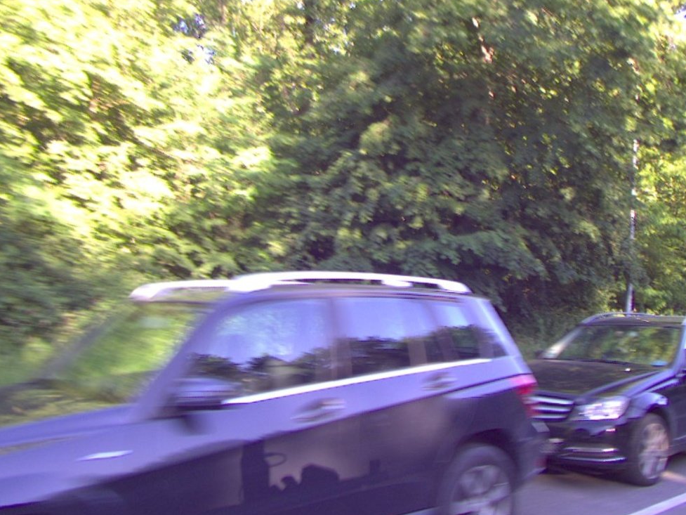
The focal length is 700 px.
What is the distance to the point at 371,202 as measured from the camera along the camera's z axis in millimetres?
17310

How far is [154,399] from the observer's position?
4.43m

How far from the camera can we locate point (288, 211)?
15776 mm

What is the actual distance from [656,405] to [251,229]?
1066 centimetres

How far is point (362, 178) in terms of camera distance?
14.6 meters

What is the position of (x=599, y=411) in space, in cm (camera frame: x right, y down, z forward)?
(219, 127, 595)

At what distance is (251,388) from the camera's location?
418cm

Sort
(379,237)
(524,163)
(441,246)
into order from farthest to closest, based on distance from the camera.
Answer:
(379,237), (524,163), (441,246)

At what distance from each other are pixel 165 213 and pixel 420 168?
19.3ft

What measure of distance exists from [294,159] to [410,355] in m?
11.7

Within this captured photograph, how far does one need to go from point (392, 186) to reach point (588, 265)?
6.04 m

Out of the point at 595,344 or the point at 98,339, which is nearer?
the point at 98,339

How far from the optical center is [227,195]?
15.6 metres

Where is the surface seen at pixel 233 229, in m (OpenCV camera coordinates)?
(-2.58, -0.63, 16.32)

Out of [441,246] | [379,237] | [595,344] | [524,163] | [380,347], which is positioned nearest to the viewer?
[380,347]

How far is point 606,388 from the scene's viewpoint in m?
6.05

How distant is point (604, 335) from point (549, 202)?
263 inches

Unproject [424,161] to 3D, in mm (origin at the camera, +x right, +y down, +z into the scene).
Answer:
(1665, -1894, 14557)

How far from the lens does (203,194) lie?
1519 centimetres

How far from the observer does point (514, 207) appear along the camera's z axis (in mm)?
15022

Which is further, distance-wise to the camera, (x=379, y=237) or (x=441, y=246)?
(x=379, y=237)

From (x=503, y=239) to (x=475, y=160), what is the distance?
1.63 meters

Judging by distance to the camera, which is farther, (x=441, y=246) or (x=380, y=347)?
(x=441, y=246)
